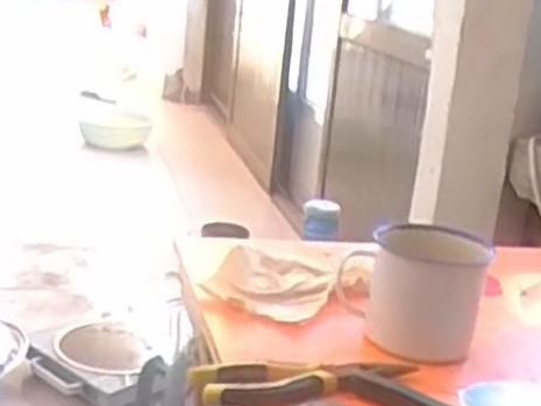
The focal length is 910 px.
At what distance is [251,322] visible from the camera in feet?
2.633

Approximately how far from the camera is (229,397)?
672mm

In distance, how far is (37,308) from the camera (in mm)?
1892

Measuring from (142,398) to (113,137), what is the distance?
1650 mm

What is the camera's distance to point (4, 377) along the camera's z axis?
165.2 cm

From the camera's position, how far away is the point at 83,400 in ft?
5.246

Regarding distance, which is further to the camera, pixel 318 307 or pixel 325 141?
pixel 325 141

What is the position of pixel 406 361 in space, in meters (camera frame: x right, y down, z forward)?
(0.113, 0.132, 0.750)

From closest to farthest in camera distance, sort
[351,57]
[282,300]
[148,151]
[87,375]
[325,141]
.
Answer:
[282,300] < [87,375] < [351,57] < [325,141] < [148,151]

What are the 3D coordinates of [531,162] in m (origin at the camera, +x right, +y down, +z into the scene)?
(0.335, -0.052, 1.163)

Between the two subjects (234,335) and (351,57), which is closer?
(234,335)

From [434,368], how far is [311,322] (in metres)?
0.132

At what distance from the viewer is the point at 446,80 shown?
116.7cm

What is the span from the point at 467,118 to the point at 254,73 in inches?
48.16

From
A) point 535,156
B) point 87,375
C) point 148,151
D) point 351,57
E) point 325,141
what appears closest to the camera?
point 535,156

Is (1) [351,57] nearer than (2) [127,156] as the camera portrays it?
Yes

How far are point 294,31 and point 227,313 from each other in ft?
3.543

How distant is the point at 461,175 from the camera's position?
1237 mm

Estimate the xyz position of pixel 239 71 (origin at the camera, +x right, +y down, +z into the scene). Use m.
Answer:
(-0.083, -0.347, 2.402)

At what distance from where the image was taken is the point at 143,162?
8.793 feet

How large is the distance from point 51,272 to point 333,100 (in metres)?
0.765

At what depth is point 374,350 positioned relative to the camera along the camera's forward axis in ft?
2.518

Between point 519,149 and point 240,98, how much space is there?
1349 mm
